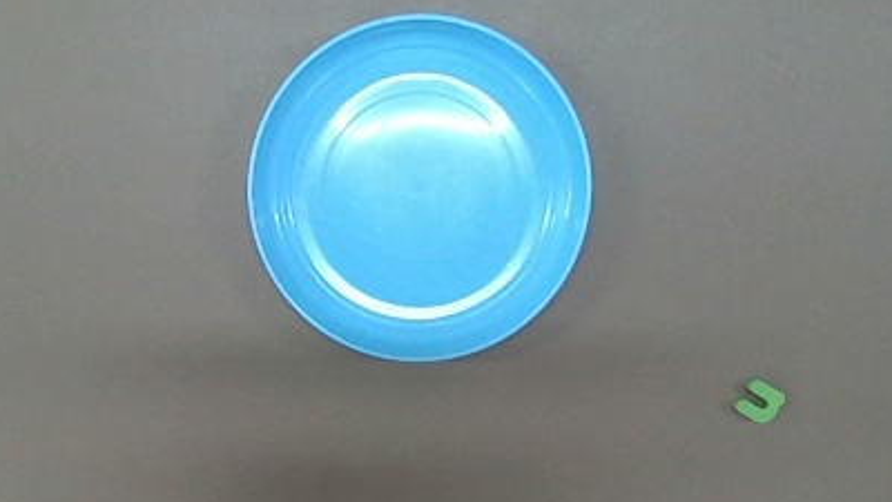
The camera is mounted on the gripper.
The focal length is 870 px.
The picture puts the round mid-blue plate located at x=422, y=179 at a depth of 51.3 centimeters.
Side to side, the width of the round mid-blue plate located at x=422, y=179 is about 19.6 centimeters.
